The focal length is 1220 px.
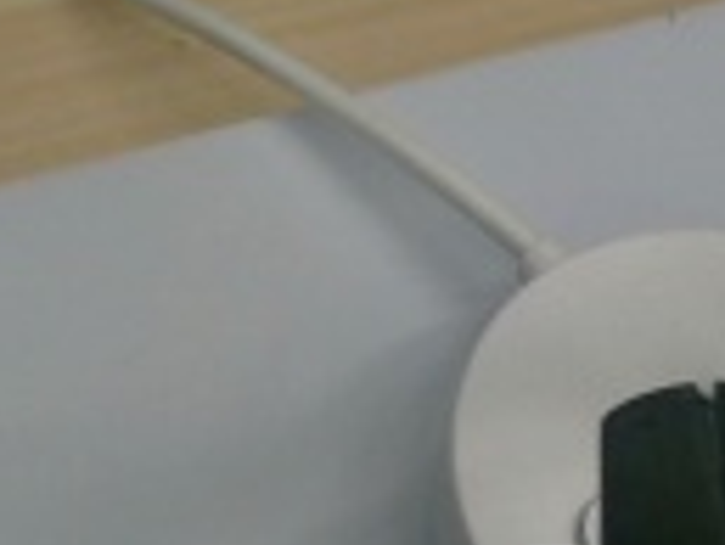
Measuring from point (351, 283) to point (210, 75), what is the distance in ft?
0.286

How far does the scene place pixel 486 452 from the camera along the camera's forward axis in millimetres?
182

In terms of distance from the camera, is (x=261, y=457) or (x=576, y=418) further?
(x=261, y=457)

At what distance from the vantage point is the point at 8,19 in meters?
0.314

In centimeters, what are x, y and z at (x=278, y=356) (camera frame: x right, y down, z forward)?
(-1.5, 1.6, 22.8)

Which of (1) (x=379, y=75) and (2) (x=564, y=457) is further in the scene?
(1) (x=379, y=75)

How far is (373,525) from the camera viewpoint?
207 millimetres

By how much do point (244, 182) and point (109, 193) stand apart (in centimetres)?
2.5

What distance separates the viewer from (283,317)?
0.768 ft

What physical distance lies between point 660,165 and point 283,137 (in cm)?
8.1

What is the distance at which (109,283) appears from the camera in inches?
9.34

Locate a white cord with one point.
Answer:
[272,64]

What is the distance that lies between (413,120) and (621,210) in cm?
4.9

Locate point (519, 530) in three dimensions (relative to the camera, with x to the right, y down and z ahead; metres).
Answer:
(0.023, 0.037, 0.174)

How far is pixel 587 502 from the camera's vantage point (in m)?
0.176

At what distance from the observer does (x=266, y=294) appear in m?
0.238

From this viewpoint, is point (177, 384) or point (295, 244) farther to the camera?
point (295, 244)

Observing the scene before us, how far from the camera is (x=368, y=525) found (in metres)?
0.207
